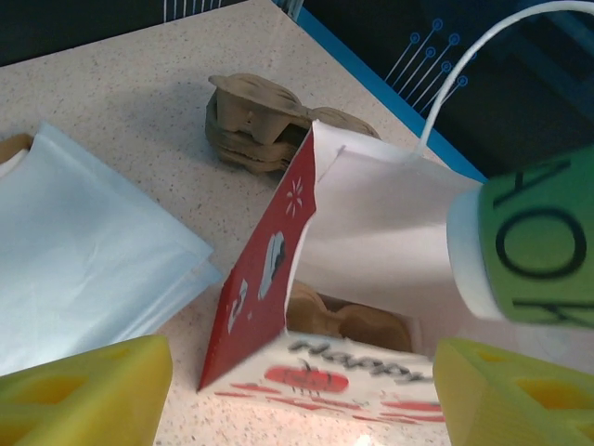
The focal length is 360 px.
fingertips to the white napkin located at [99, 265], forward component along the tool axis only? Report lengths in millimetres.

197 millimetres

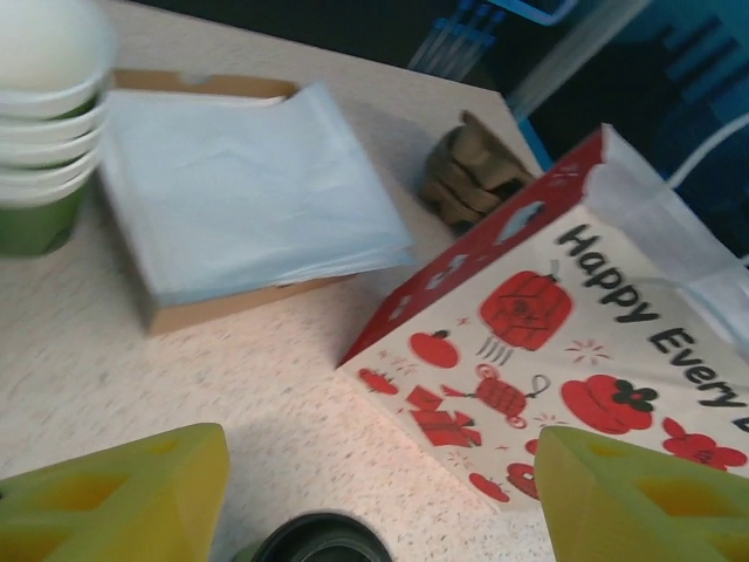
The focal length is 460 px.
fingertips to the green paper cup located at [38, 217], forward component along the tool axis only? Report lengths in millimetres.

186 millimetres

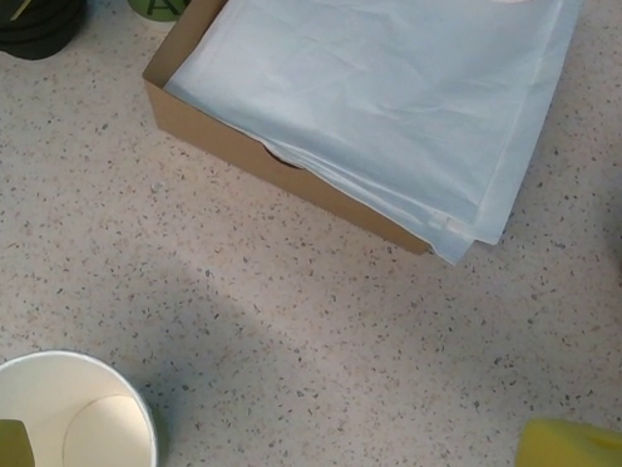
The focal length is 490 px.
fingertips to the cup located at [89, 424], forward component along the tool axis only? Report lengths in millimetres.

152 millimetres

